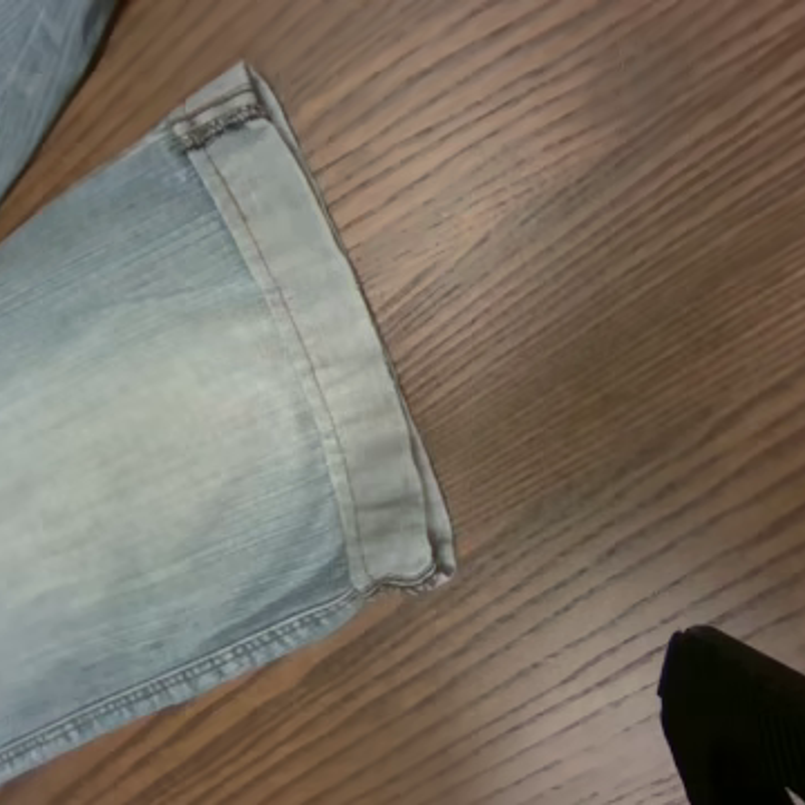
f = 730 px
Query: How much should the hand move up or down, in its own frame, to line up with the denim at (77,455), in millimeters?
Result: down 75 millimetres
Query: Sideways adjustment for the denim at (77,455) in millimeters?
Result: left 103 millimetres
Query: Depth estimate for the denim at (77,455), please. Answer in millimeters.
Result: ~301 millimetres
